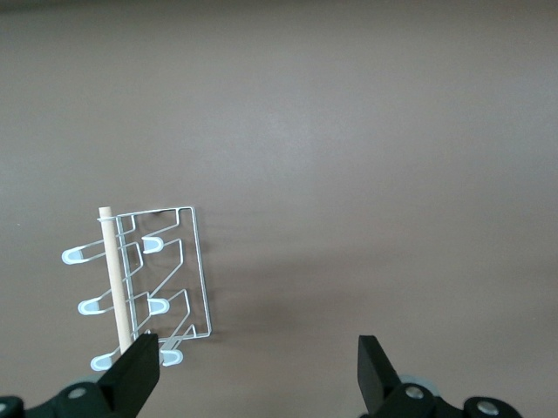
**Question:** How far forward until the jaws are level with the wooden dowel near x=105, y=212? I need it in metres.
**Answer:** 0.242 metres

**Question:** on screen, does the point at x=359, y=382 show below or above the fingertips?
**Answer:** Below

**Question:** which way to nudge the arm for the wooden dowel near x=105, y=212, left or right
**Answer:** Left

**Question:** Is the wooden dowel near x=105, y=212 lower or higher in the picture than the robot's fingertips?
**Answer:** Higher

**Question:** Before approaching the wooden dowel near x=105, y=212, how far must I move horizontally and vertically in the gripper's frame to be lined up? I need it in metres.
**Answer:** 0.200 metres to the left; 0.041 metres up

